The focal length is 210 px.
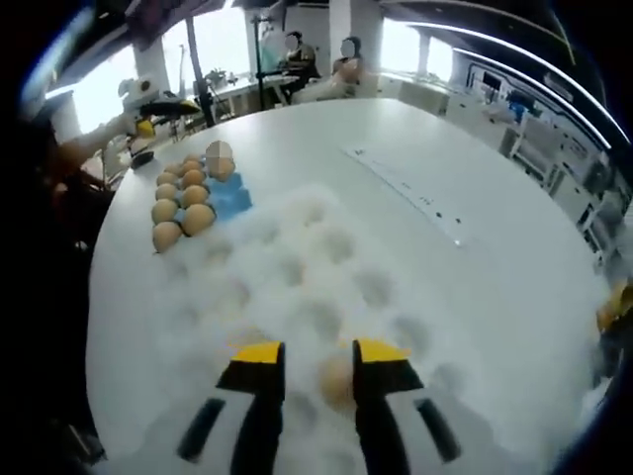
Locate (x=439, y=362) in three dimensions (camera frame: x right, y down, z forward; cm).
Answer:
(10.1, 10.0, 13.3)

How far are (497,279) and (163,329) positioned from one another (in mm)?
379

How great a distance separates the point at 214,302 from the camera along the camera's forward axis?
0.159 metres

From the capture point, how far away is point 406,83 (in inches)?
84.40

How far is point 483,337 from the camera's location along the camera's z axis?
14.9 centimetres

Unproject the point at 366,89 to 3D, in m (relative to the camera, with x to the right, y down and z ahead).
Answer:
(0.789, -2.605, 2.726)

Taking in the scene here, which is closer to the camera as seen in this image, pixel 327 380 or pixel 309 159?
pixel 327 380

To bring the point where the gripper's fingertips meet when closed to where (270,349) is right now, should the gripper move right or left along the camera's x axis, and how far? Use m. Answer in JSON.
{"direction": "left", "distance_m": 0.036}

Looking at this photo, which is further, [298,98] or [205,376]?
[298,98]

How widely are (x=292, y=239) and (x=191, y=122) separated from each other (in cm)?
248.7

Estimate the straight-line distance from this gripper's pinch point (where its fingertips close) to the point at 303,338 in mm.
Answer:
29

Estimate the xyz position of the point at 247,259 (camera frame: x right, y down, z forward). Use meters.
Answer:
(-0.066, 0.014, 0.184)

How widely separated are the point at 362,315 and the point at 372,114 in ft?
2.170

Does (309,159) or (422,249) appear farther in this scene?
(309,159)

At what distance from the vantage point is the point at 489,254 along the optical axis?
0.216 m

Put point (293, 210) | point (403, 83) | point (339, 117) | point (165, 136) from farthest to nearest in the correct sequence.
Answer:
1. point (165, 136)
2. point (403, 83)
3. point (339, 117)
4. point (293, 210)

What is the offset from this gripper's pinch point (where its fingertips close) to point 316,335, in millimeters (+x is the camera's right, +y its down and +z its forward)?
(-13, 11, 13)

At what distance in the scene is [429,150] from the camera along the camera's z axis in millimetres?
405

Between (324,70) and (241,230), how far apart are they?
3.984 metres

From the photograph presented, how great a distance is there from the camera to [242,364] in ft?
0.254

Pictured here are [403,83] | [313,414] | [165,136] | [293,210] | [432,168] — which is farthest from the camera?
[165,136]

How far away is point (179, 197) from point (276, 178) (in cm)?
15.5

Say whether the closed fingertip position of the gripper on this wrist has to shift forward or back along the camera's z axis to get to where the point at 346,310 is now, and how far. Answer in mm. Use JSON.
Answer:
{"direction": "forward", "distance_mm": 27}

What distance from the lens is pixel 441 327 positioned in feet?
0.518

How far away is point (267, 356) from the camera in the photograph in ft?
0.280

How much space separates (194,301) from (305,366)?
114 millimetres

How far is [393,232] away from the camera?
24.1 cm
